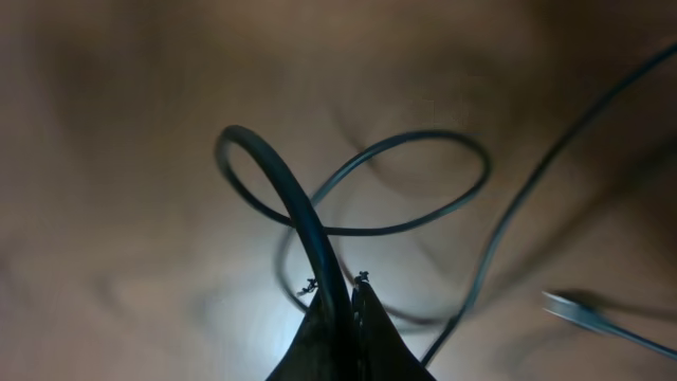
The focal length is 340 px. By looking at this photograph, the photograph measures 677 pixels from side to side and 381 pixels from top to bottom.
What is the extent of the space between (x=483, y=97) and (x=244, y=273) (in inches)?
9.05

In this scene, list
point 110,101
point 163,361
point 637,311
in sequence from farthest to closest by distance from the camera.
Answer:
point 110,101, point 163,361, point 637,311

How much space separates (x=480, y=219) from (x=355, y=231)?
9.2 cm

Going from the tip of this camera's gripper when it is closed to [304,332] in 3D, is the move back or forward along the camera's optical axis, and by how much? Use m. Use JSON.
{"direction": "back", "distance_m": 0.022}

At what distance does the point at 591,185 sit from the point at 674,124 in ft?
0.214

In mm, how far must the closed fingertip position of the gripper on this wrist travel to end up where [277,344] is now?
203

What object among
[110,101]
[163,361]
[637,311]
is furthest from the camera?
[110,101]

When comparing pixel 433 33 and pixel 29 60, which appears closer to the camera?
pixel 433 33

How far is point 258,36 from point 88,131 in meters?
0.181

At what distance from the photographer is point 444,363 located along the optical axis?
0.248m

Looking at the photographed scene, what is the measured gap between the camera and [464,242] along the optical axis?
25.0 centimetres

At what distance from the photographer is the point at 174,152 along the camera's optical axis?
0.969ft

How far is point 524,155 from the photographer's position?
0.246 m

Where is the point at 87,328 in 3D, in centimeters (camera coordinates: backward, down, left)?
(-30.3, 12.4, 22.1)

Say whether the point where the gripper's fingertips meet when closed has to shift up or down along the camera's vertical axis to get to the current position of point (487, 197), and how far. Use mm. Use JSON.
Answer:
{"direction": "up", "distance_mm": 29}

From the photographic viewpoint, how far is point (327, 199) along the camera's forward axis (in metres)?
0.270

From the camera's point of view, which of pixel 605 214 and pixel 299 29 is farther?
pixel 299 29

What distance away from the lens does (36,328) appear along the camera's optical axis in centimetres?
31.2

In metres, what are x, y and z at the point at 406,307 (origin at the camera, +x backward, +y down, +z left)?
(-0.255, 0.088, -0.053)

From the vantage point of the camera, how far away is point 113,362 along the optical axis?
297mm

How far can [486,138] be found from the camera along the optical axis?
0.251 metres

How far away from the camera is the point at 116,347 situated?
29.6 centimetres

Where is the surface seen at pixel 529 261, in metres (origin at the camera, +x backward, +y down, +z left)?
(-0.242, 0.052, -0.138)

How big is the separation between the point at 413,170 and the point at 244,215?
139 millimetres

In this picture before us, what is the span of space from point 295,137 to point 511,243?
18.1cm

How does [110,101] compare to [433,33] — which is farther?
[110,101]

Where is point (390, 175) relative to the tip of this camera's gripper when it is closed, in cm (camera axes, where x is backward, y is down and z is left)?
(-16.7, -4.5, -4.2)
